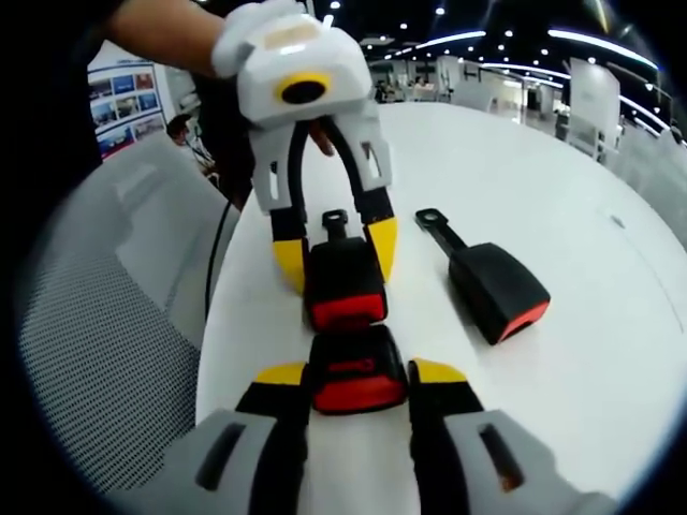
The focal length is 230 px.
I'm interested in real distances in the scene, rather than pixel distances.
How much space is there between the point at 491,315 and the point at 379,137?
13.6 centimetres

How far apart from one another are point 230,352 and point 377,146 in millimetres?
183

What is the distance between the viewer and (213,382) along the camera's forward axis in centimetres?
12.6

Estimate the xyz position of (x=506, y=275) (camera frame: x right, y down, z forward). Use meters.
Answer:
(0.103, 0.008, 0.126)

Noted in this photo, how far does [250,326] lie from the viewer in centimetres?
16.1

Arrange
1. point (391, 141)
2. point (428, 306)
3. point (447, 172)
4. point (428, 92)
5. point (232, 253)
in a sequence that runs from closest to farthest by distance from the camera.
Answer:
1. point (428, 306)
2. point (232, 253)
3. point (447, 172)
4. point (391, 141)
5. point (428, 92)

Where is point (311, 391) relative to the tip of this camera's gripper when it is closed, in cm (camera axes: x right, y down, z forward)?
(-2.3, 0.0, -2.9)

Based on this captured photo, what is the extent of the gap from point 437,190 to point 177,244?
32.8 centimetres

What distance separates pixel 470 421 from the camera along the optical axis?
2.02 inches

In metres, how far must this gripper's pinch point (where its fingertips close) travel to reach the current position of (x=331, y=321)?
0.032

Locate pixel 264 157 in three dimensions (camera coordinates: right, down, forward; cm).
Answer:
(-5.9, -7.2, 13.4)

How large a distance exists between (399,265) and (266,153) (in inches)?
5.31

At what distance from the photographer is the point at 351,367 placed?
0.102 m

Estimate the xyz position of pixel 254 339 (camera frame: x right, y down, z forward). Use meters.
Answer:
(-0.072, 0.057, 0.152)

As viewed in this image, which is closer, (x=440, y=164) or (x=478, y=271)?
(x=478, y=271)

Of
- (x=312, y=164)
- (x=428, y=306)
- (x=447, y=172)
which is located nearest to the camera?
(x=428, y=306)

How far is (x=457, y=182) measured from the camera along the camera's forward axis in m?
0.286

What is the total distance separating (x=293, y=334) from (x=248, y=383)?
0.049m

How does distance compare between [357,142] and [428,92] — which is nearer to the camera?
[357,142]

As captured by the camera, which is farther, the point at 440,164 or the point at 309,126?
the point at 440,164

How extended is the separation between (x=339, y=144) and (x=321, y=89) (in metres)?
0.057

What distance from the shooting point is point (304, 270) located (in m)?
0.160

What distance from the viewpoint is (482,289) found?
0.408 ft

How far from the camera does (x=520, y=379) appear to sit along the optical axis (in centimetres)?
10.0

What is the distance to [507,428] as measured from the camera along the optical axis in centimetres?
4.5

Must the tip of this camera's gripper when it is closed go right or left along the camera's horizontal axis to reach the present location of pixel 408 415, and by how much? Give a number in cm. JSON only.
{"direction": "right", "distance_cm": 2.8}

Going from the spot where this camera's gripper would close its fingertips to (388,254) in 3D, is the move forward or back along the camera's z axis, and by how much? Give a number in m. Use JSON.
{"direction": "forward", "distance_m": 0.035}
